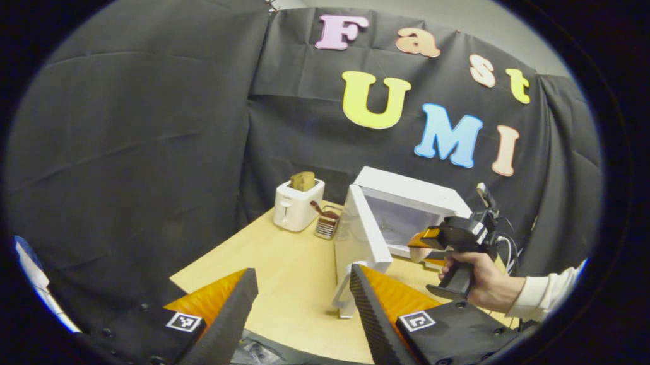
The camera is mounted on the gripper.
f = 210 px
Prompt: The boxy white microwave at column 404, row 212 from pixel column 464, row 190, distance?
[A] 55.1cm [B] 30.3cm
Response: [A] 55.1cm

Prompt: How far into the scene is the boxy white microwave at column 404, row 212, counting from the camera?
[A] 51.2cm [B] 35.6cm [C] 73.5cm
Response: [C] 73.5cm

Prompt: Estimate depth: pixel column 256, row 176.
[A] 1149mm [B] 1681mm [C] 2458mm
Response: [A] 1149mm

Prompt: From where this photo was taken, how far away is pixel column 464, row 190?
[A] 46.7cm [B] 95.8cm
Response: [B] 95.8cm

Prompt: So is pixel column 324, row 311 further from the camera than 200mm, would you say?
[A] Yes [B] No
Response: [A] Yes

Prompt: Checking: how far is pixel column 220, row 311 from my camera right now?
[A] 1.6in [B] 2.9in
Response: [B] 2.9in

